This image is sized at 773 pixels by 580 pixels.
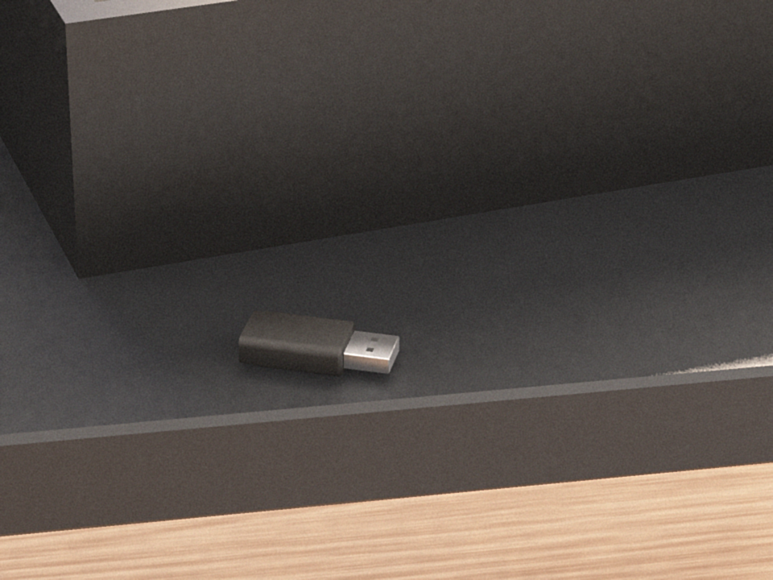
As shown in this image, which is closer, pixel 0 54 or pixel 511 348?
pixel 511 348

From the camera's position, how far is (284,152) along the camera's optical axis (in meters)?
0.77

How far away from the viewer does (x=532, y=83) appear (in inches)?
30.88

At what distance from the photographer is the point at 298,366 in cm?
72.0

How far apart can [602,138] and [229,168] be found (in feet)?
0.36

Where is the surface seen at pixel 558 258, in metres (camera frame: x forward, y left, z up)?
(0.776, -0.047, 0.008)

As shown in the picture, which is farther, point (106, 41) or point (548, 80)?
point (548, 80)

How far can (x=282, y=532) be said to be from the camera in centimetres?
197.0

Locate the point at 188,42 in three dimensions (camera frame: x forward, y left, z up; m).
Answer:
(0.741, 0.052, 0.065)

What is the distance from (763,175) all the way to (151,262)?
18.2 cm

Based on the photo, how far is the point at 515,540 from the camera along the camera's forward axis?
196.5 centimetres

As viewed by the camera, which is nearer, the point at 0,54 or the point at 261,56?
the point at 261,56

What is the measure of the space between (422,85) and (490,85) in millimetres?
20

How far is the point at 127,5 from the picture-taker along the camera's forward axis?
0.74m

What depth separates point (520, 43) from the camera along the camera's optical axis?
777mm

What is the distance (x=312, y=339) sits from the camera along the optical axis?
720 mm

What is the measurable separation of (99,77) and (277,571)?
121.7 cm
